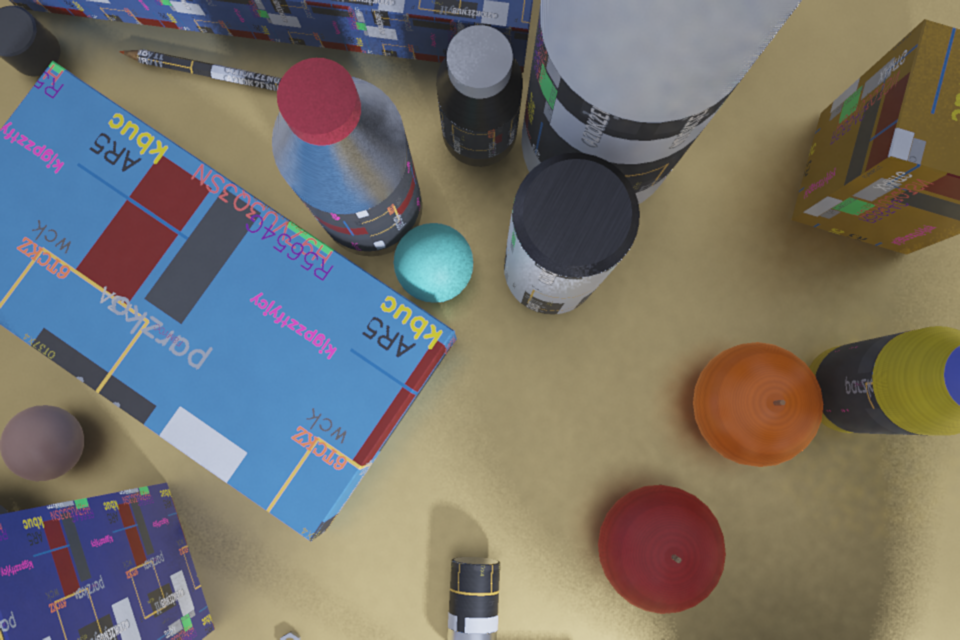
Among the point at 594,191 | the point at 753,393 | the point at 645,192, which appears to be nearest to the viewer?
the point at 594,191

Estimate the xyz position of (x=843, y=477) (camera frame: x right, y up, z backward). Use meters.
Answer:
(0.199, -0.086, -0.481)

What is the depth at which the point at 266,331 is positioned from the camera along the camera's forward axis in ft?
1.451

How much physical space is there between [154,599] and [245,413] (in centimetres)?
9.5

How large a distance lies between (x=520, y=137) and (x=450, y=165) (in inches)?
1.71

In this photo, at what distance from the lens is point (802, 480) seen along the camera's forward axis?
0.481m

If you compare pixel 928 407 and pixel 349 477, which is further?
pixel 349 477

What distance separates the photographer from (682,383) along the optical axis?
1.598 ft

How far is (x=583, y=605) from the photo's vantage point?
47.3 cm

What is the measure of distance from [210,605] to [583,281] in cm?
27.3

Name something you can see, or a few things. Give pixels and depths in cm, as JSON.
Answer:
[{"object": "box", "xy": [891, 149], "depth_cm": 37.9}]

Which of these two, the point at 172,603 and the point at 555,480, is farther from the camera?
the point at 555,480

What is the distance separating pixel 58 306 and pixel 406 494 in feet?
0.669

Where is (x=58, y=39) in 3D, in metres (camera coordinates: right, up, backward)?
(-0.245, 0.163, -0.510)

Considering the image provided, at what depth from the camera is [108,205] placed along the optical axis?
450 mm

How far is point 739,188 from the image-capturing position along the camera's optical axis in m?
0.500

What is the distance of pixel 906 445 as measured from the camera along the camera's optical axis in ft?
1.585

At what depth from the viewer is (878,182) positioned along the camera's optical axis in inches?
16.09
